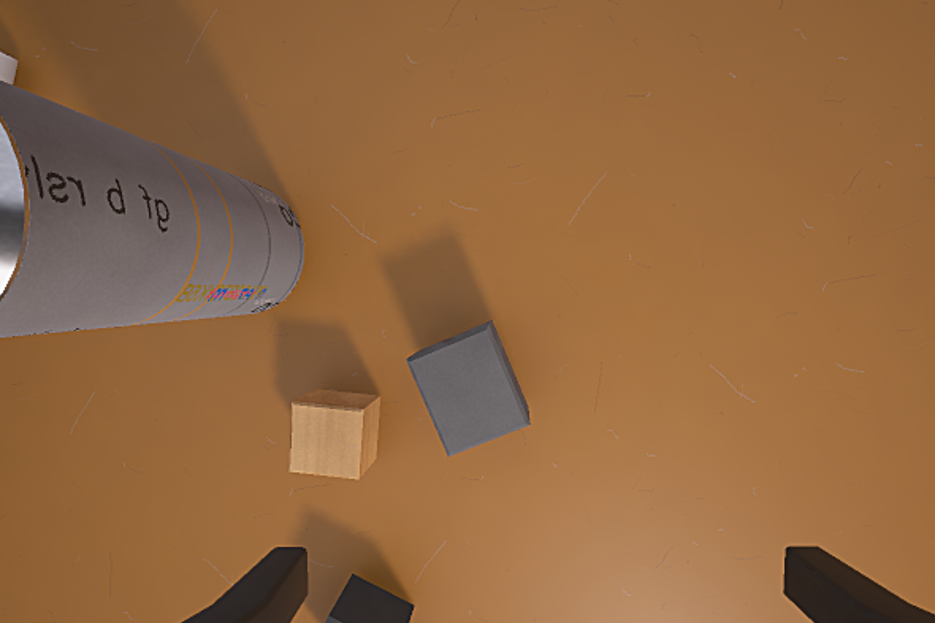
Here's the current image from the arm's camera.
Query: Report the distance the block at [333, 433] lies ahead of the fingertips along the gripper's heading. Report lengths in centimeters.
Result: Close to 10.8 centimeters.
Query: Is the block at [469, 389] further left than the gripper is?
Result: Yes.
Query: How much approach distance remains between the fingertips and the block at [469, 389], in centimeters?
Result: About 10.0 centimeters, forward only.
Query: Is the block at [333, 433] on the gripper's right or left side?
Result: Hmm, left.
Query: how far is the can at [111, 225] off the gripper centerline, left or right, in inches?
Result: It's 3.5 inches left.
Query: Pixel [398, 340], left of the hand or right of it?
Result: Going by the photo, left.
